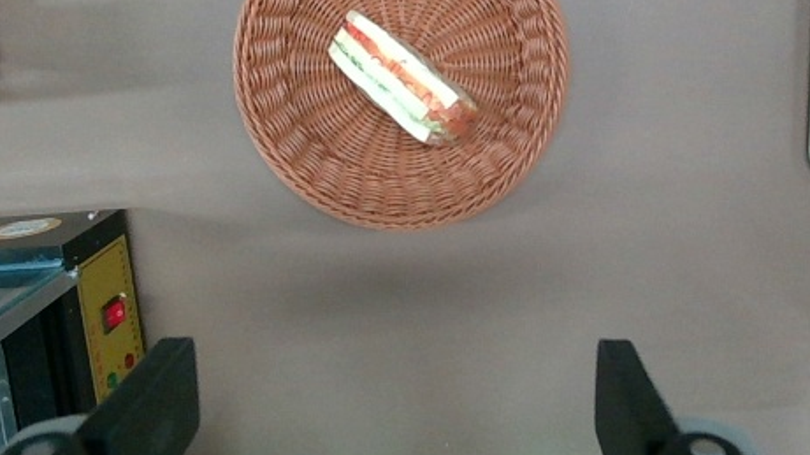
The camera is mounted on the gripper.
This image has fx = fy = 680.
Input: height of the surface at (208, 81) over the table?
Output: Approx. 0.0 centimeters.
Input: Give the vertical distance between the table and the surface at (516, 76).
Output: Approx. 1.7 centimeters.
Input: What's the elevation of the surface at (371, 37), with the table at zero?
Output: Approx. 6.1 centimeters.
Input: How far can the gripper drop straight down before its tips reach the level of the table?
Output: Approx. 49.7 centimeters.
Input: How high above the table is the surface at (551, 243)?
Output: Approx. 0.0 centimeters.
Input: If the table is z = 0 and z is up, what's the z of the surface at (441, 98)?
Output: Approx. 12.0 centimeters.
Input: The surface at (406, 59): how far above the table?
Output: Approx. 9.1 centimeters.
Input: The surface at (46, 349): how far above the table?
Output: Approx. 13.2 centimeters.
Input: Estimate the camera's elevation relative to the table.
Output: Approx. 65.1 centimeters.
